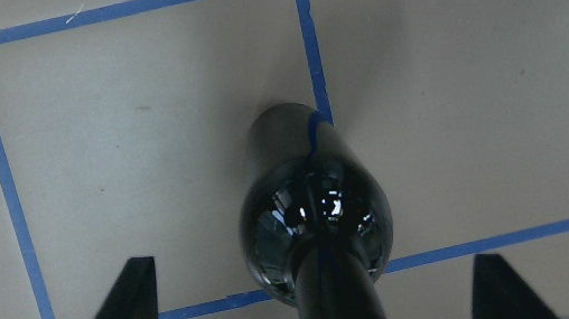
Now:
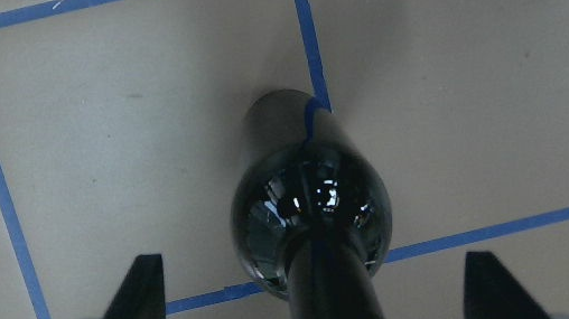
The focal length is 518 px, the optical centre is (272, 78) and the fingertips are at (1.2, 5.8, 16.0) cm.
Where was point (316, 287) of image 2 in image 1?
[324, 290]
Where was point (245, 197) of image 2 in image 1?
[253, 207]
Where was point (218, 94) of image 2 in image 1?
[225, 107]
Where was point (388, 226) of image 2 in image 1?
[389, 236]
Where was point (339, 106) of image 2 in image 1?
[341, 120]
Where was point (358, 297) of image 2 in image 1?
[363, 299]
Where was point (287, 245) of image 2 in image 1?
[294, 252]
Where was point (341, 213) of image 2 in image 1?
[345, 222]
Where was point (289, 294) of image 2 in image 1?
[297, 299]
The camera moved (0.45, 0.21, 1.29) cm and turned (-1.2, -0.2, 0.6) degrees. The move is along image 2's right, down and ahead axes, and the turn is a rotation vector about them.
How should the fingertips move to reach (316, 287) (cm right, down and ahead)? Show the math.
Same point in image 1: (324, 290)
Lens distortion: small, but there's too little parallax to triangulate reliably
Estimated depth ≈ 16.5 cm
Right of the camera = (x - centre x) × depth / focal length = (316 - 272) × 16.5 / 518 = 1.4 cm
Down from the camera = (y - centre y) × depth / focal length = (287 - 78) × 16.5 / 518 = 6.7 cm
From the fingertips = (right, down, depth) - fingertips = (1.4, 6.7, 16.5) - (1.2, 5.8, 16.0) = (0.2, 0.9, 0.5) cm
Between the fingers? yes
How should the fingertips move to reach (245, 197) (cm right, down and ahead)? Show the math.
Same point in image 1: (253, 207)
Lens distortion: small
Corrected for the turn = (253, 207) rotated by (1.2, 0.2, -0.6) degrees = (256, 196)
Disparity in x = 256 - 245 = 11 px
Pixels from centre = 256 - 272 = -16 px
Depth = (focal length × move right - pixels from centre × move ahead) / disparity = (518 × 0.45 - (-16) × 1.29) / 11 = (233.1 - (-20.64)) / 11 = 253.74 / 11 = 23.1 cm
Right of the camera = (x - centre x) × depth / focal length = (245 - 272) × 23.1 / 518 = -1.2 cm
Down from the camera = (y - centre y) × depth / focal length = (197 - 78) × 23.1 / 518 = 5.3 cm
From the fingertips = (right, down, depth) - fingertips = (-1.2, 5.3, 23.1) - (1.2, 5.8, 16.0) = (-2.4, -0.5, 7.1) cm
Between the fingers? no
